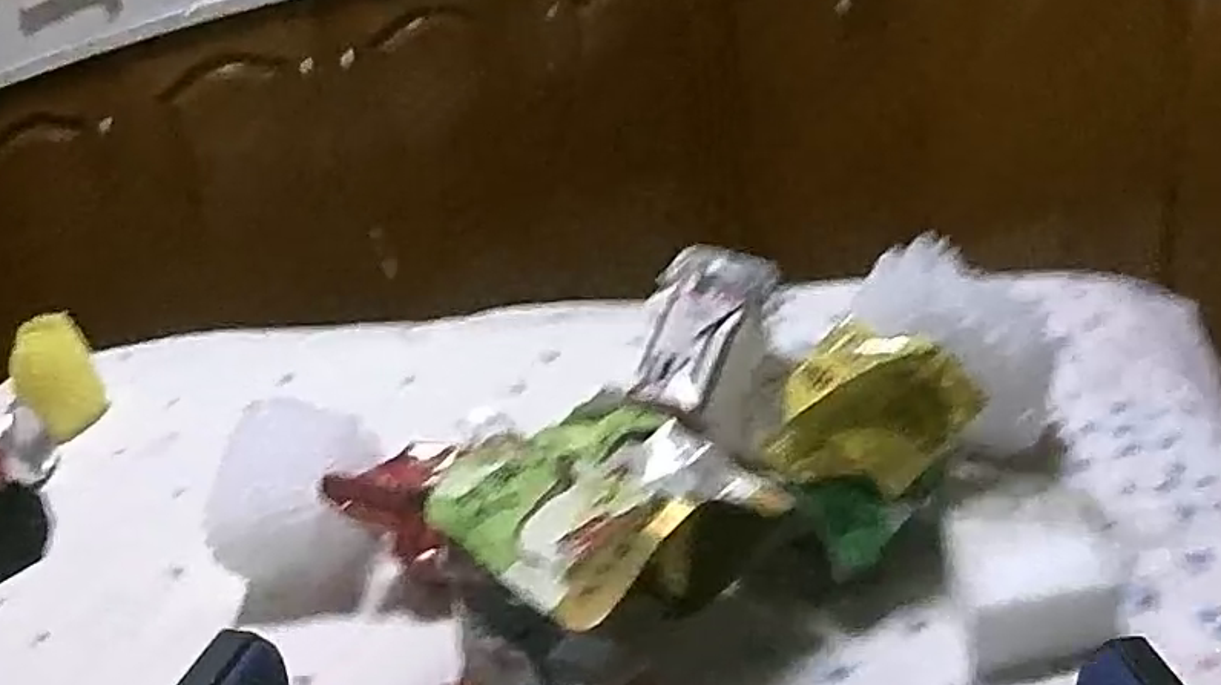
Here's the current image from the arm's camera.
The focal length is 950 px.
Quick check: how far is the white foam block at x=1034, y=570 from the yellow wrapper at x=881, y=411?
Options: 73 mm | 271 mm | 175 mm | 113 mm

73 mm

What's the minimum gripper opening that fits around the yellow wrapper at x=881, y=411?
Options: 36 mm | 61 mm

61 mm

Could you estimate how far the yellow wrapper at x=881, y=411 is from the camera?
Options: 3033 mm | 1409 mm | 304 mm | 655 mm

304 mm

